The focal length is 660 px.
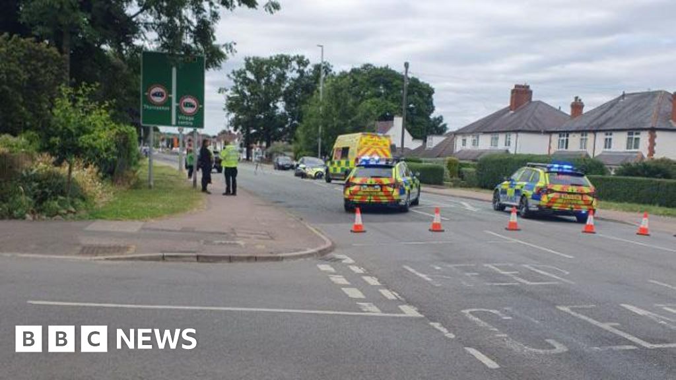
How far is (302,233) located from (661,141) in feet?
127

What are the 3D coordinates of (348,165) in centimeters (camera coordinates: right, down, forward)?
(59, -130, 3544)

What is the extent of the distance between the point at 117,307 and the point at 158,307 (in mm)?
405

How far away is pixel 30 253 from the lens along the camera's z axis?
9.72 meters

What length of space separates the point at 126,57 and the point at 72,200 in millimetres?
11262

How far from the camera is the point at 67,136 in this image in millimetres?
14336

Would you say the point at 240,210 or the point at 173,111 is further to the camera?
the point at 173,111

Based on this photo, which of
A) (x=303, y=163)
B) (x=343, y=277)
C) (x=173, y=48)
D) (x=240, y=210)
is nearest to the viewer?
(x=343, y=277)

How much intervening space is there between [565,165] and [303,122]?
47.4 m

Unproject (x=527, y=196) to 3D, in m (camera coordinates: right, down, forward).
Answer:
(5.49, 0.20, 19.02)

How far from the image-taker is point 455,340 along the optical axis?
605cm

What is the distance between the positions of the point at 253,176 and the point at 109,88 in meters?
18.2

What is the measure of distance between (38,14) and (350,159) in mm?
19742

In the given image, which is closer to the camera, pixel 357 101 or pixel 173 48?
pixel 173 48

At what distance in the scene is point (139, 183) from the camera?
78.4ft

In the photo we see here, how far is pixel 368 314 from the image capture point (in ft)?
23.0

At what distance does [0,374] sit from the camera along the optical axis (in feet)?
15.3

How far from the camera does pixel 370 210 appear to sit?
67.4 feet

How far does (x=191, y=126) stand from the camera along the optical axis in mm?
22375

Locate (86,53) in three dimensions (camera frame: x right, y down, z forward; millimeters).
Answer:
(-8763, -4756, 22938)

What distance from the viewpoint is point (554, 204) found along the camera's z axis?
18453mm

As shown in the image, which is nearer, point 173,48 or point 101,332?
point 101,332

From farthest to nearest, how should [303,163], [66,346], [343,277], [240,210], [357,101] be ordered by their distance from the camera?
1. [357,101]
2. [303,163]
3. [240,210]
4. [343,277]
5. [66,346]
